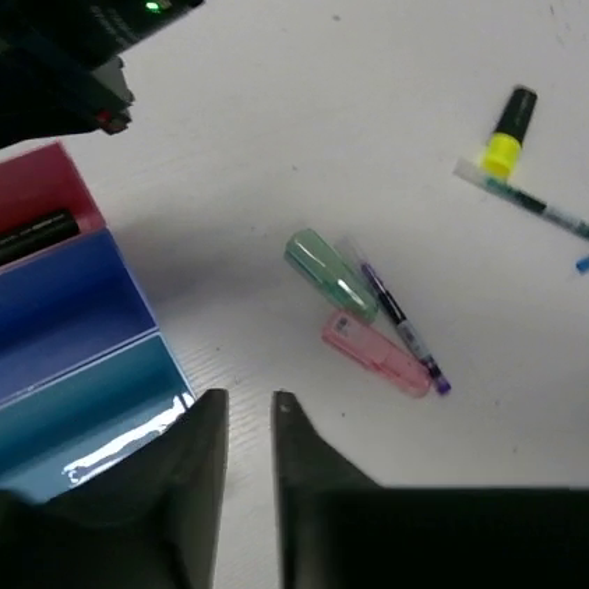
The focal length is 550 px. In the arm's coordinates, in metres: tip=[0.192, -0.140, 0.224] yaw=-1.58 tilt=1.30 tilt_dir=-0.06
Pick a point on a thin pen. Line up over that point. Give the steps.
Thin pen: at (398, 324)
Where the gripper would land: (212, 502)
Gap right in the picture ≈ 0.130 m
Gap up in the picture ≈ 0.127 m
Picture right, in the arm's axes = (cos(yaw), sin(yaw)) = (cos(-1.58), sin(-1.58)) = (-0.009, -1.000)
Picture up, in the arm's axes = (-sin(yaw), cos(yaw)) = (1.000, -0.009)
Move = gap right × picture right + gap up × picture up = 0.130 × (-0.009, -1.000) + 0.127 × (1.000, -0.009) = (0.126, -0.131) m
Goal = tip + move = (0.192, -0.140) + (0.126, -0.131) = (0.318, -0.271) m
Length of the move = √(0.126² + (-0.131)²) = 0.182 m
Lined up before the move (within 0.02 m)? 0.182 ≥ 0.02, so no
